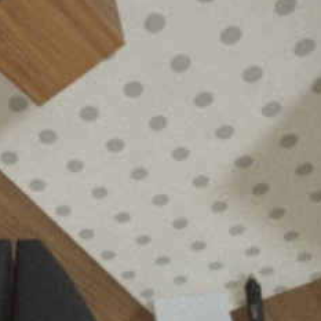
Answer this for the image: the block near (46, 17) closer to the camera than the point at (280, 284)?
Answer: yes
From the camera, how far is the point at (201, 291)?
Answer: 10.6 in
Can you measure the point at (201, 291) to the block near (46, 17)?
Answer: 6.9 in
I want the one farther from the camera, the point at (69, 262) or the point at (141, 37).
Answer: the point at (69, 262)
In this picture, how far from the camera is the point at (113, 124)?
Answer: 7.6 in
